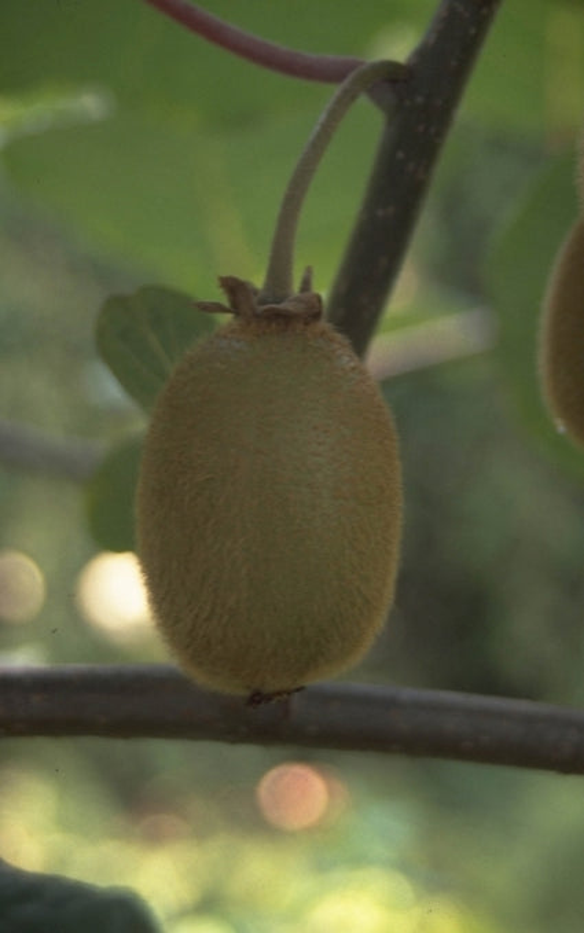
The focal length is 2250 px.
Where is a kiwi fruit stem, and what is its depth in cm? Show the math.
Pixel: (305, 176)
Edge pixels: (259, 302), (368, 63)
Size in the image = sqrt((368 - 259)^2 + (302 - 63)^2) = 263 px
Real size: about 4.6 cm
Depth = focal length * real size / size in the image = 2250 * 4.6 / 263 = 39.4 cm
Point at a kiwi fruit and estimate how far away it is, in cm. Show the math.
Pixel: (268, 500)
Edge pixels: (264, 694), (272, 307)
Size in the image = sqrt((272 - 264)^2 + (694 - 307)^2) = 387 px
Real size: about 6.4 cm
Depth = focal length * real size / size in the image = 2250 * 6.4 / 387 = 37.2 cm
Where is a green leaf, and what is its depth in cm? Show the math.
Pixel: (147, 337)
Edge pixels: (118, 379), (177, 291)
Size in the image = sqrt((177 - 118)^2 + (379 - 291)^2) = 106 px
Real size: about 2.2 cm
Depth = focal length * real size / size in the image = 2250 * 2.2 / 106 = 46.7 cm
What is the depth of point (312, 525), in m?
0.363
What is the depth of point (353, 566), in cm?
36.5
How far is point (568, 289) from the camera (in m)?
0.424
